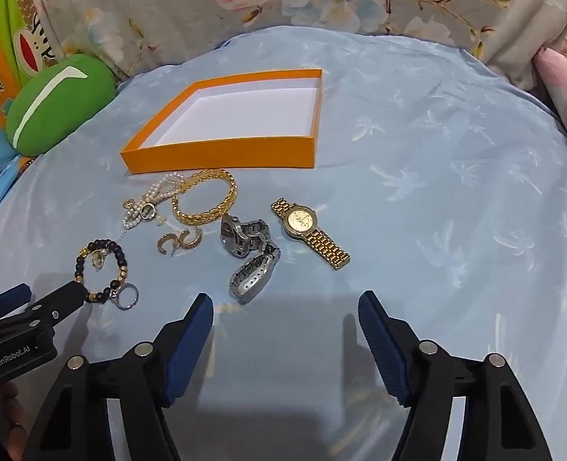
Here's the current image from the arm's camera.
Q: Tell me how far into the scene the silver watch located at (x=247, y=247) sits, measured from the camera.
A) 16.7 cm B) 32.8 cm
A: A)
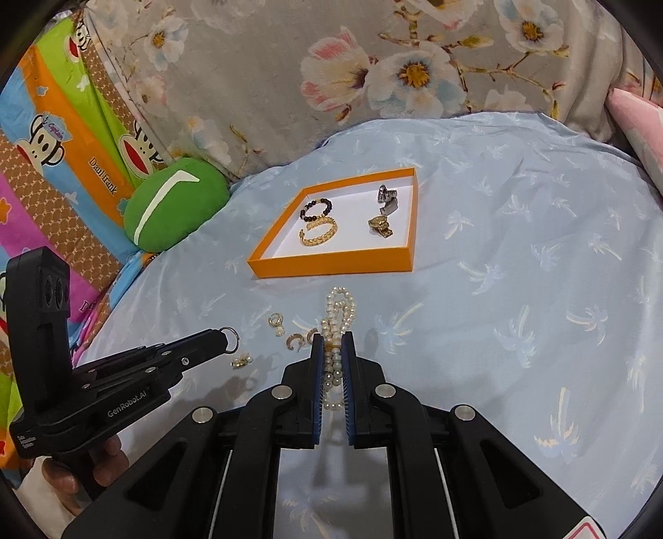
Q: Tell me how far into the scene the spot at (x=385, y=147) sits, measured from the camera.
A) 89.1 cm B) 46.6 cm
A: B)
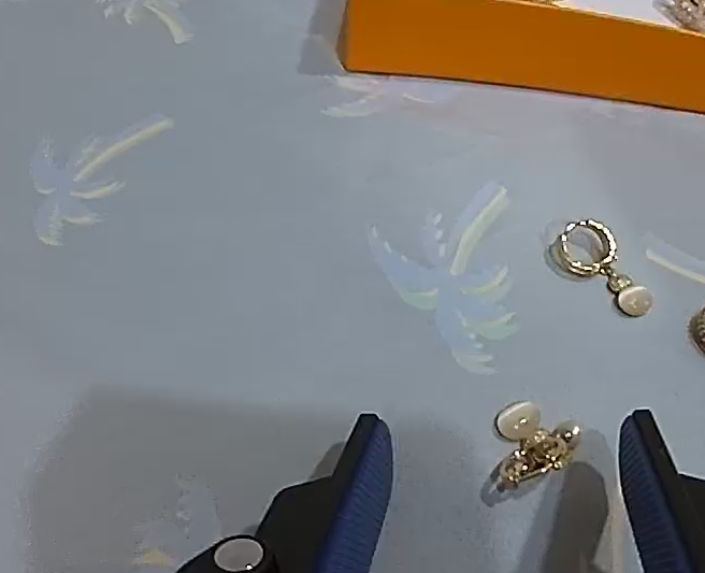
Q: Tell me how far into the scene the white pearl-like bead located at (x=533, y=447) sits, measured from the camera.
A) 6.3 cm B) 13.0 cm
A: B)
